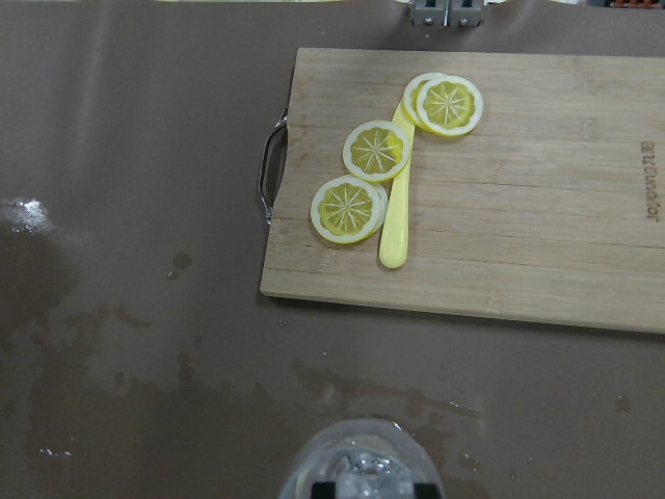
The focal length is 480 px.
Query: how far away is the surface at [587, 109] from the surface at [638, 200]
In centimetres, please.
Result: It comes to 8.8 centimetres.
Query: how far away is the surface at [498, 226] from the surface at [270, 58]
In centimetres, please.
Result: It comes to 27.4 centimetres.
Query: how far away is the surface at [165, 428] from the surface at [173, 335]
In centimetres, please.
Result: It comes to 7.4 centimetres.
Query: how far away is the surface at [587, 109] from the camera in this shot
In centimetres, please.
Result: Close to 40.8 centimetres.
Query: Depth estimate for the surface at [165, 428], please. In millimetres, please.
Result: I'd estimate 385 millimetres.
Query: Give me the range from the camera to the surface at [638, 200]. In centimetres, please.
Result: I'd say 38.1 centimetres.
